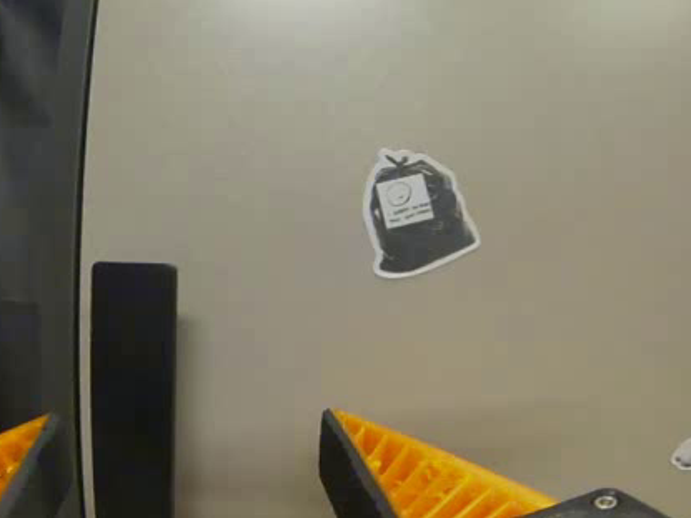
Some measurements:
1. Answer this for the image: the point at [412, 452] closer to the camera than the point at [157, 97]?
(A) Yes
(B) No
A
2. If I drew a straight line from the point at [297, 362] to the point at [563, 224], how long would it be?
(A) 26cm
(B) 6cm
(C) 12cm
C
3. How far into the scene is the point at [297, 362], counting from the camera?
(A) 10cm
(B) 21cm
B
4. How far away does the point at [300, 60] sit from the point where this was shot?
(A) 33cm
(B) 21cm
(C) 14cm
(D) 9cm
B
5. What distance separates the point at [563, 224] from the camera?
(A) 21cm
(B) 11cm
A
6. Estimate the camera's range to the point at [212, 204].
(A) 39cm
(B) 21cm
B
